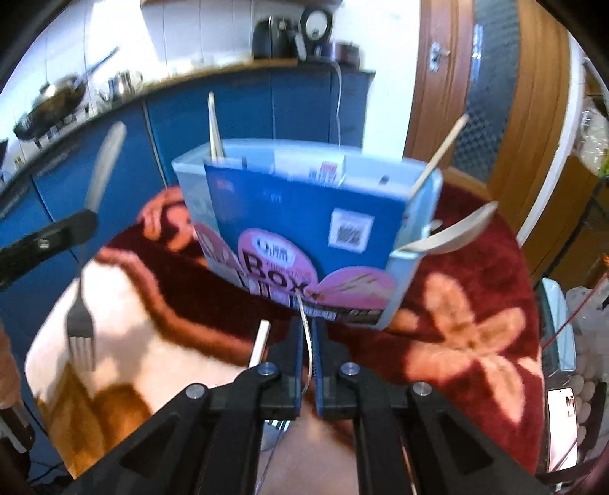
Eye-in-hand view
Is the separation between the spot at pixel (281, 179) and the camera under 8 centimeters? No
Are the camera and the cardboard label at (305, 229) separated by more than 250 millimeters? No
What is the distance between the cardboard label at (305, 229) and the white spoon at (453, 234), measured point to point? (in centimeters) About 8.0 centimeters, straight-line.
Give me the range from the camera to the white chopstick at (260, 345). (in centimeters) Roughly 16.2 centimeters from the viewpoint.
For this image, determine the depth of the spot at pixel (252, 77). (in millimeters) About 596 millimeters.
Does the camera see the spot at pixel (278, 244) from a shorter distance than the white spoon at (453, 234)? No
